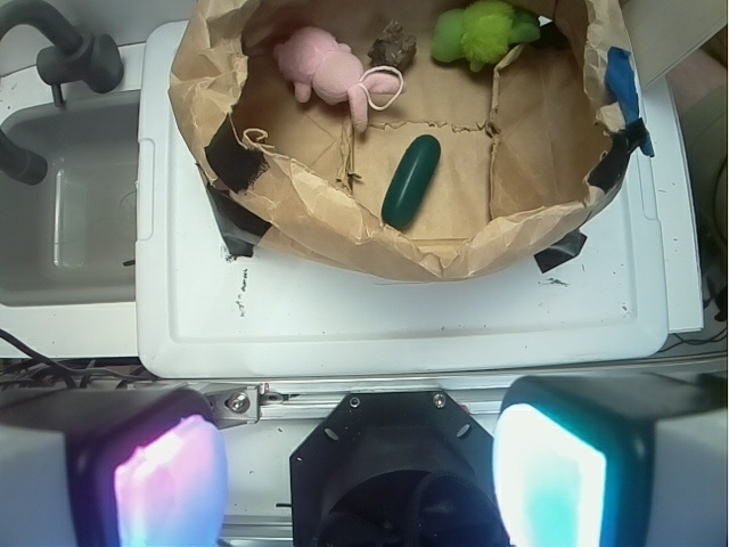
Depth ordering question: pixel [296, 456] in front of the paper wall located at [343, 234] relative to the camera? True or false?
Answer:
false
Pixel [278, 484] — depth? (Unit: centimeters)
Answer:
That's 27.3 cm.
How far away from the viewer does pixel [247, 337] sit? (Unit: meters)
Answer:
Pixel [247, 337] sits about 0.280 m away.
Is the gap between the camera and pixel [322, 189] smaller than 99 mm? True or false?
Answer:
false
